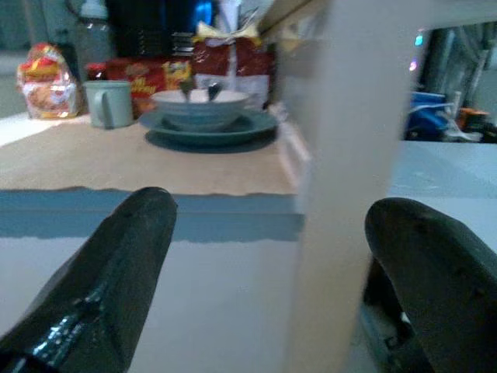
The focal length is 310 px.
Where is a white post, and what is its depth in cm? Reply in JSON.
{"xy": [357, 155], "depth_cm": 34.6}
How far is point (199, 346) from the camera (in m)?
0.488
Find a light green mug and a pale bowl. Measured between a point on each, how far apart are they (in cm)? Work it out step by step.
Light green mug: at (109, 102), depth ≈ 57.2 cm
Pale bowl: at (200, 107), depth ≈ 46.5 cm
Difference in the image plane ≈ 18.8 cm
Depth difference = 57.2 − 46.5 = 10.7 cm
Total distance = √(difference in the image plane² + depth difference²) = √(18.8² + 10.7²) = 21.6 cm
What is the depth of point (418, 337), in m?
0.078
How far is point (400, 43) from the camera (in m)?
0.297
